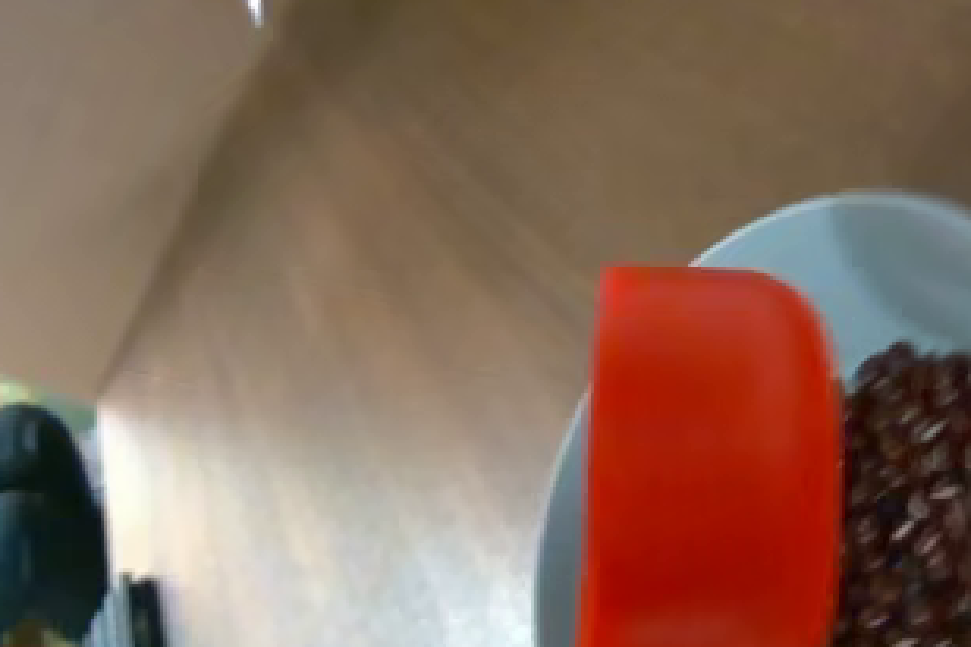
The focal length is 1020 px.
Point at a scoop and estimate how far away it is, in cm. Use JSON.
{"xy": [708, 582], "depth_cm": 9.9}
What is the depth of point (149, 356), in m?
0.854
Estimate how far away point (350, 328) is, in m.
0.548
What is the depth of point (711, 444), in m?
0.101
